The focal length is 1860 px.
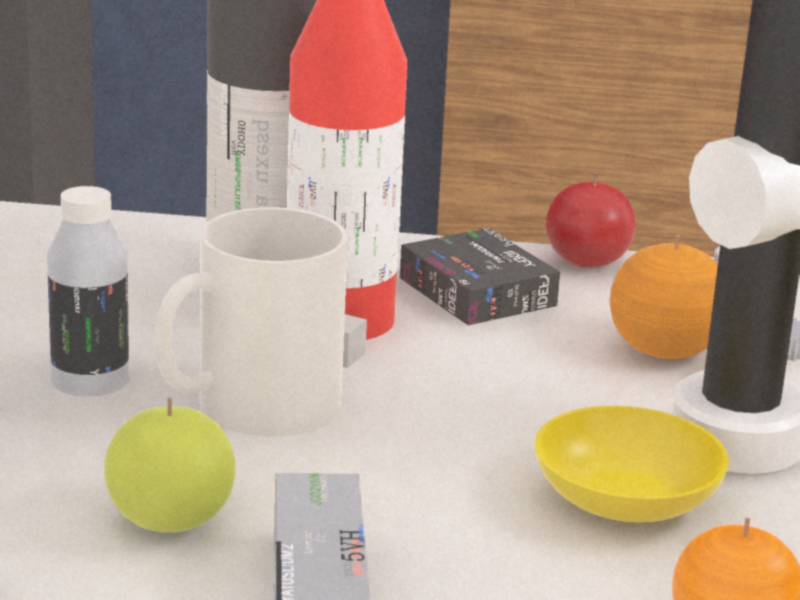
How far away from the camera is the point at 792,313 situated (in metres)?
1.089

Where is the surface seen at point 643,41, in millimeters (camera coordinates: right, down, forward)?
(399, -424, 3046)

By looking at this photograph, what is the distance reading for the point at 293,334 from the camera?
1.098m

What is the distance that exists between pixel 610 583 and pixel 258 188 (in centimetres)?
41.4

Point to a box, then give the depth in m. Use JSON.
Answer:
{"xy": [479, 276], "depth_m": 1.292}

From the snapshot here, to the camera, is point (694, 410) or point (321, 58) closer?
point (694, 410)

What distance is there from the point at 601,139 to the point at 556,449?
6.818 feet

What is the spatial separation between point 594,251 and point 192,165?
83.20 inches

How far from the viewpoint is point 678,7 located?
3017 mm

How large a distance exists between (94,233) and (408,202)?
2384mm

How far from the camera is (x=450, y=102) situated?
3120 mm

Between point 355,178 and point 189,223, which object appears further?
point 189,223

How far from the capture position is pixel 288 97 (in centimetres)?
124.3

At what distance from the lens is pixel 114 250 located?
1.134 meters

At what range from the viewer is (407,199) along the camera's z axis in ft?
11.466

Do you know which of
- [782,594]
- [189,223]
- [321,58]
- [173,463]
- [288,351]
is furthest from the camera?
[189,223]

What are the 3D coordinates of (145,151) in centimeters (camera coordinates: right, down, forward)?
(-46.2, -26.9, 336.8)

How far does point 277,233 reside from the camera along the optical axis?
1161 mm
